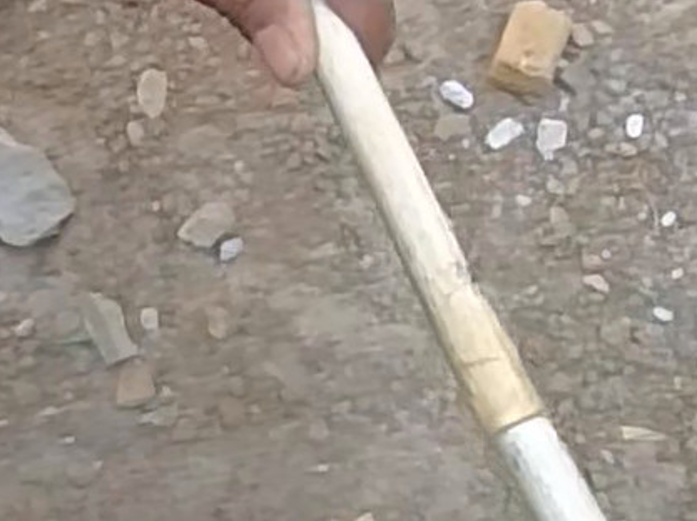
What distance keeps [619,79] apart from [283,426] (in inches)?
11.46

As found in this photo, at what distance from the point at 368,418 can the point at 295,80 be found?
0.989 ft

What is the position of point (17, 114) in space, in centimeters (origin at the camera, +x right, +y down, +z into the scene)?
(-20.0, -8.8, 65.4)

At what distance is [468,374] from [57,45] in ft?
1.562

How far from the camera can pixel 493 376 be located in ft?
0.931

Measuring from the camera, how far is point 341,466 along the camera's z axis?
0.588 m

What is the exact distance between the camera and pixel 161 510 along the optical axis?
0.573 m

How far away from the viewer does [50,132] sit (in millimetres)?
646

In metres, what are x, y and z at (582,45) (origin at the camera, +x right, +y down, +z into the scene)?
(0.139, -0.128, 0.682)

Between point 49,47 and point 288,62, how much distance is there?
0.399 meters

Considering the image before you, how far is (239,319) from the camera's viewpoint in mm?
606

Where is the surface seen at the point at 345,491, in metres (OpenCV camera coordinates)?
(-0.002, 0.125, 0.585)

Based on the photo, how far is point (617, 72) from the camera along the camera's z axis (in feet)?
2.224

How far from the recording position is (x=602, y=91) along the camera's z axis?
0.673m

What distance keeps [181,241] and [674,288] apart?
0.278 meters

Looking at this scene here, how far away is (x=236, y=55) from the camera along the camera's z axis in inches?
26.80

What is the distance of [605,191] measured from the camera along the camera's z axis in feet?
2.126

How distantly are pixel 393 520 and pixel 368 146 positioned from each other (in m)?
0.320
